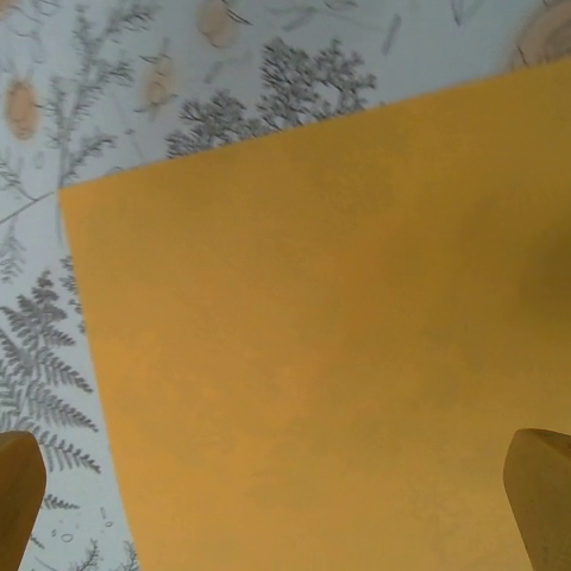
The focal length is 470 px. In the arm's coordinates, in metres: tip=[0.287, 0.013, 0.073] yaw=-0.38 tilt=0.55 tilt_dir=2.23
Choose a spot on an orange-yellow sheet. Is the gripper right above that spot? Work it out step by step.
Orange-yellow sheet: at (333, 308)
Spot straight below the gripper: (359, 368)
Offset right in the picture ≈ -0.009 m
Offset up in the picture ≈ 0.017 m
Picture right, in the arm's axes = (cos(yaw), sin(yaw)) = (cos(-0.38), sin(-0.38)) = (0.929, -0.371)
Picture up, in the arm's axes = (-sin(yaw), cos(yaw)) = (0.371, 0.929)
Move = offset right * picture right + offset up * picture up = -0.009 * (0.929, -0.371) + 0.017 * (0.371, 0.929) = (-0.002, 0.019) m
Target = tip + move = (0.287, 0.013) + (-0.002, 0.019) = (0.285, 0.032) m
Length of the move = sqrt((-0.002)^2 + 0.019^2) = 0.019 m
Lined up (within 0.02 m)? 0.019 < 0.02, so yes
